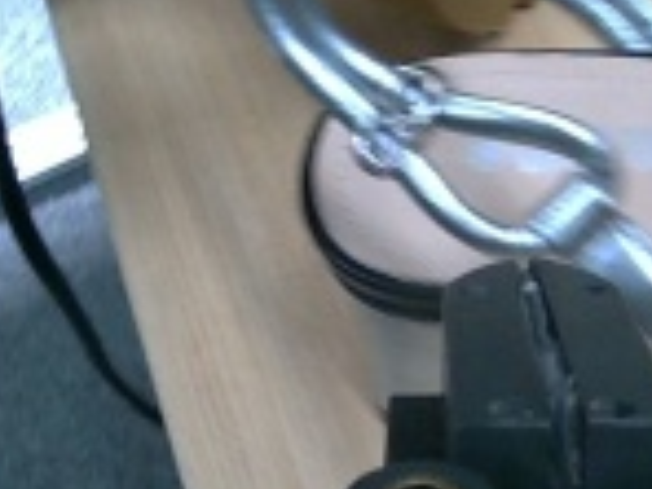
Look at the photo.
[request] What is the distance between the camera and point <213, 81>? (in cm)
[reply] Point <213, 81> sits about 26.0 cm away.
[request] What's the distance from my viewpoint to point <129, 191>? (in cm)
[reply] I'd estimate 24.4 cm.
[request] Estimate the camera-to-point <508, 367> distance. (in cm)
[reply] Looks like 8.5 cm.
